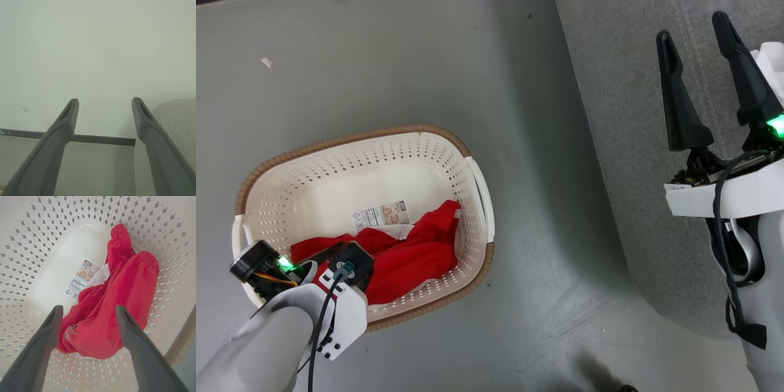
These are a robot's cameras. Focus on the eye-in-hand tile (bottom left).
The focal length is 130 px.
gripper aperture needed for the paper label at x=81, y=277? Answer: I'd say 3.3 centimeters.
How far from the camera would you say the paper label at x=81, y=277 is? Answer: 27.7 centimeters, roughly.
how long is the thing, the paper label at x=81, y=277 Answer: Approximately 8.7 centimeters.
